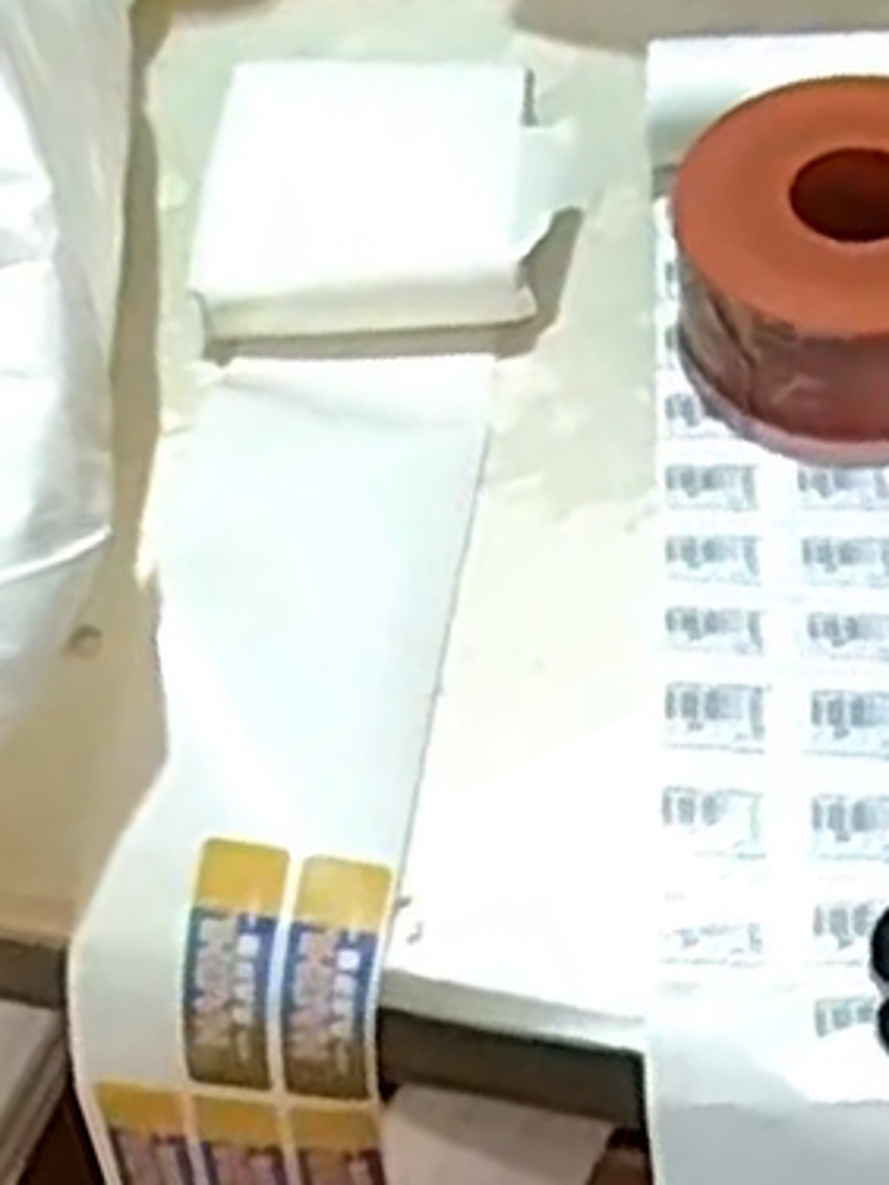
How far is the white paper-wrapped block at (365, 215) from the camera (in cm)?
60.6
